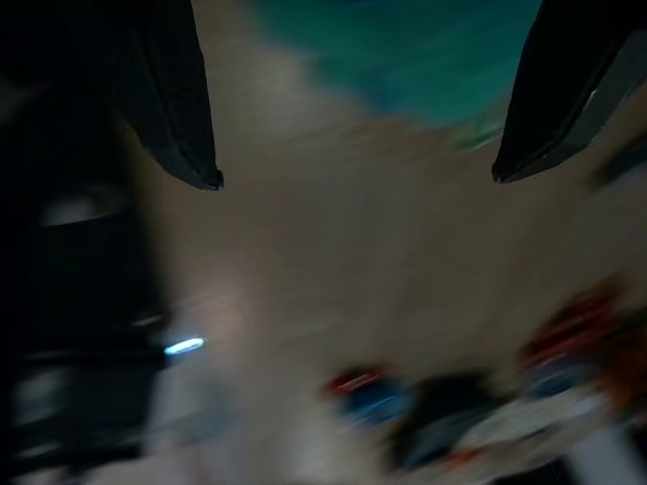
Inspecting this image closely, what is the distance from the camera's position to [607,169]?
0.260 metres

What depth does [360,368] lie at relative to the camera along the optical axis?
40.3 centimetres

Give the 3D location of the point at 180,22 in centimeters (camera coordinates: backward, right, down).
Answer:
(-7.7, -2.3, -3.6)

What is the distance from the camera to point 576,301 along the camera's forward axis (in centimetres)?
40.8

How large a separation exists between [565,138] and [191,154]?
0.067m

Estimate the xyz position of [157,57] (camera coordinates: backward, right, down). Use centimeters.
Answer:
(-7.0, -2.4, -2.7)

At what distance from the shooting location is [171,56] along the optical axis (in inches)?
2.93

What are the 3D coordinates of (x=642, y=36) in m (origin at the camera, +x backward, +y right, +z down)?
(-0.064, 0.043, -0.028)

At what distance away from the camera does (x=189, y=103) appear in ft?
0.275

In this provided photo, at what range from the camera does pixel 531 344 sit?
0.451 metres

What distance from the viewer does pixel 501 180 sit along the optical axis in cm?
10.5

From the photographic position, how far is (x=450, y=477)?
80.7cm

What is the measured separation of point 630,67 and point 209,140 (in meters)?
0.074

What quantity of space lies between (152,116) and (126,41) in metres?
0.013

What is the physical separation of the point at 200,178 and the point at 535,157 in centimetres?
6.5

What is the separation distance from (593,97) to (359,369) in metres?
0.355

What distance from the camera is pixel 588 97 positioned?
7.4 cm
